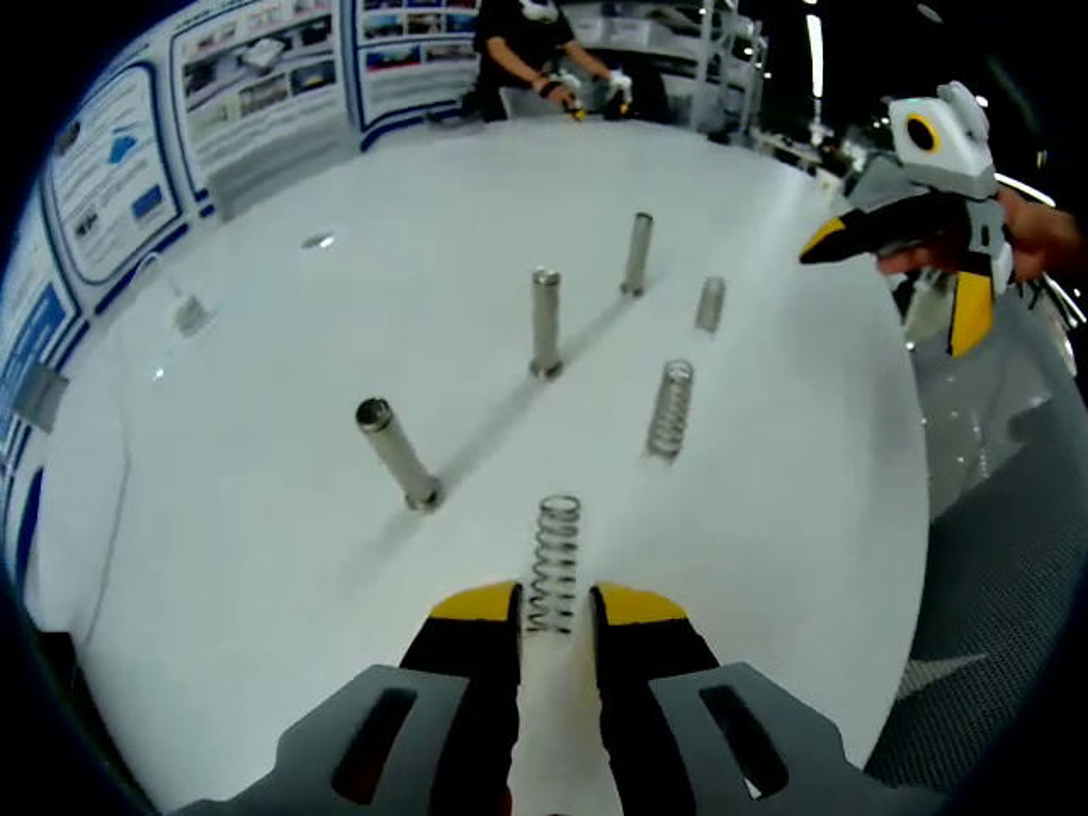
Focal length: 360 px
A graduated filter darkens the photo progressively toward its bottom edge. Which of the metal pin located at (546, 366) or the spring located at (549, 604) gets darkened more? Answer in JSON.
=> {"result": "the spring"}
If this image were a map with north pointing up, which of the spring or the metal pin would lie further north? Answer in JSON.
=> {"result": "the metal pin"}
A time-of-flight sensor at the camera times light round trips. Which gives the shorter round trip: the spring or the metal pin? Answer in JSON.
=> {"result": "the spring"}
First claim: the metal pin is nearer the camera than the spring. Second claim: the spring is nearer the camera than the metal pin. Which is true, the second claim or the first claim? Answer in JSON.
=> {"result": "the second claim"}
